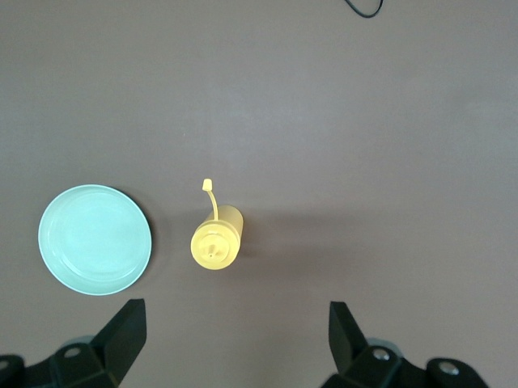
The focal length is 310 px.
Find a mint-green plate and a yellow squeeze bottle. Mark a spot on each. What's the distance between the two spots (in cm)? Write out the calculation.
Mint-green plate: at (94, 234), depth ≈ 56.0 cm
Yellow squeeze bottle: at (216, 238), depth ≈ 39.3 cm
Gap in the image plane ≈ 24.5 cm
Depth gap = 56.0 - 39.3 = 16.7 cm
Total distance = √(gap in the image plane² + depth gap²) = √(24.5² + 16.7²) = 29.7 cm
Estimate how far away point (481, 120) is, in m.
0.545
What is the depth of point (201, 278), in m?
0.576
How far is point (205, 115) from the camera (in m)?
0.545
